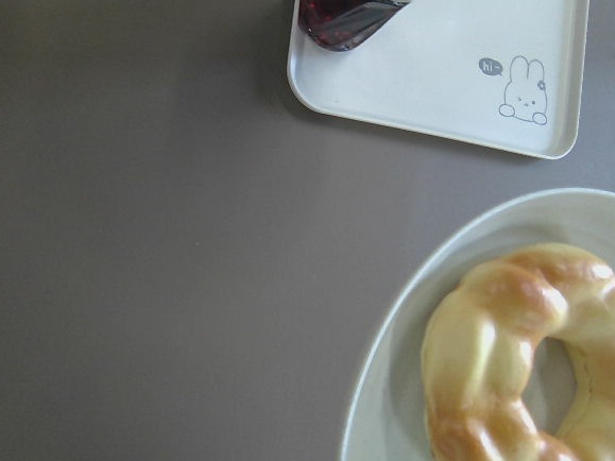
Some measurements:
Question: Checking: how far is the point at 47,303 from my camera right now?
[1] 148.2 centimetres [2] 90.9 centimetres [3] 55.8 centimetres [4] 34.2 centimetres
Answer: 4

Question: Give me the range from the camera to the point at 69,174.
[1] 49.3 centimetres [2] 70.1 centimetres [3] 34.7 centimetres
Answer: 3

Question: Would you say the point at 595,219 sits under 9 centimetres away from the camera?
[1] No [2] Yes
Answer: 1

